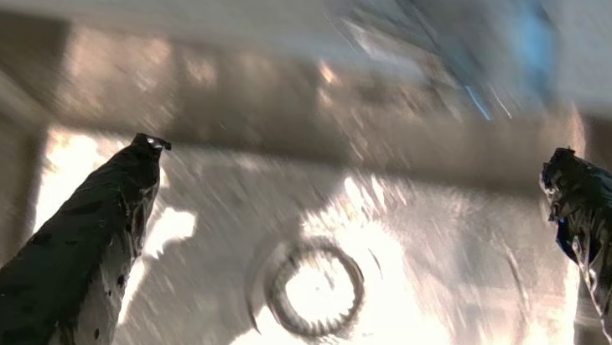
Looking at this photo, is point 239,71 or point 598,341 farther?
point 598,341

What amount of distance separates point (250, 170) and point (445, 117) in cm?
18.5

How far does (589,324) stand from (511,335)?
0.216 ft

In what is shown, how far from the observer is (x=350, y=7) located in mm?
258

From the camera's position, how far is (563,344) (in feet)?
1.52

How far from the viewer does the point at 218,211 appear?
17.29 inches

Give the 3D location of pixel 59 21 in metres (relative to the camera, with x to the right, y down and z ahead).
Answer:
(-0.111, -0.067, 0.246)

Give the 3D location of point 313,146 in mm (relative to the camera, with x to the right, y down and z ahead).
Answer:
(6, -18, 402)

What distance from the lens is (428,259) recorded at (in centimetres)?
45.9

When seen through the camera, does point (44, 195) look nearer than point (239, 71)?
No

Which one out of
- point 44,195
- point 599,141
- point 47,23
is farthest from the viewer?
point 44,195

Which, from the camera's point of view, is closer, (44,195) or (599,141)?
(599,141)

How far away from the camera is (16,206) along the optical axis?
0.41 meters

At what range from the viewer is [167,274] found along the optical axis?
1.408 feet

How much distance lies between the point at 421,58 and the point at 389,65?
16mm

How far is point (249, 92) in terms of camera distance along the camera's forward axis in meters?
0.31

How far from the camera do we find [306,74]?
0.27m

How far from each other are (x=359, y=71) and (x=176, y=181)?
0.22 m

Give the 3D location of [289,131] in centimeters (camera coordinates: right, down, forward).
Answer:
(-1.1, -2.7, 37.5)

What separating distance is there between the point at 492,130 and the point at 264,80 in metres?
0.14

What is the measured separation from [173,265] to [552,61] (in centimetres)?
30.5

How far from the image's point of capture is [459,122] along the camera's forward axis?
1.032ft

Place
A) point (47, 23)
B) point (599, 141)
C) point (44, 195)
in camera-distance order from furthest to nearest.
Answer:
point (44, 195)
point (599, 141)
point (47, 23)
